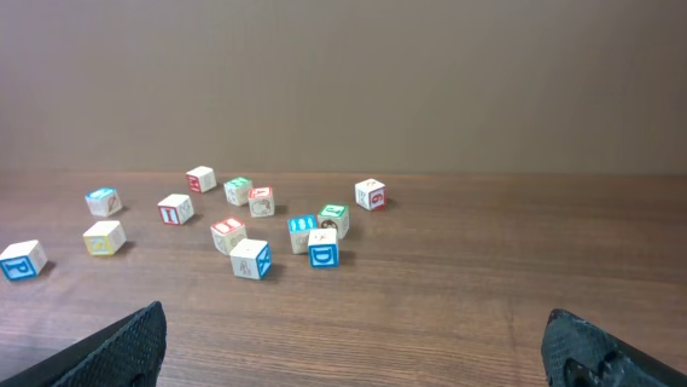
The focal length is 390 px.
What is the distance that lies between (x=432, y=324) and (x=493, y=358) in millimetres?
55

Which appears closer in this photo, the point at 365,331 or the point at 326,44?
the point at 365,331

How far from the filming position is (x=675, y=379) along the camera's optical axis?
0.200 ft

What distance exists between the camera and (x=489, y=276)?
384mm

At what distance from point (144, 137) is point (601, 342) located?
746mm

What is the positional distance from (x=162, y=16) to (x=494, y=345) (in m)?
0.62

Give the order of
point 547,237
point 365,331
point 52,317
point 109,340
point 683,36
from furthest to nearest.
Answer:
point 683,36 > point 547,237 > point 52,317 > point 365,331 > point 109,340

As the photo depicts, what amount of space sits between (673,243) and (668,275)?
0.204 ft

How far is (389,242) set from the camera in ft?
1.49

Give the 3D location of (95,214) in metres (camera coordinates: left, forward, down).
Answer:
(0.357, 0.574, 0.030)

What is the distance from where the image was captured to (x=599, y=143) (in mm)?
557

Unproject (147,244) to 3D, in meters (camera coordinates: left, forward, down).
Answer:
(0.241, 0.491, 0.063)

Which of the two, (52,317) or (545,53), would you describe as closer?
(52,317)

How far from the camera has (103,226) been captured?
47.5 centimetres

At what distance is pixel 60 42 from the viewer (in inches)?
24.99

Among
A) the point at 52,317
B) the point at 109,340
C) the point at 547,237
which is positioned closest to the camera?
the point at 109,340

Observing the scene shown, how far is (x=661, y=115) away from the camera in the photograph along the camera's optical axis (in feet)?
1.72

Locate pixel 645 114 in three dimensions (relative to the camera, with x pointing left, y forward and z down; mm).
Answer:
(-422, 527, -111)

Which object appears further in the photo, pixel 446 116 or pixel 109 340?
pixel 446 116

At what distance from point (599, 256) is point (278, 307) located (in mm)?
329

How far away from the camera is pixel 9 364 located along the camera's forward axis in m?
0.34

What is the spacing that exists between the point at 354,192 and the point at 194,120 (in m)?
0.30

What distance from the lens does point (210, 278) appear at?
1.370 feet
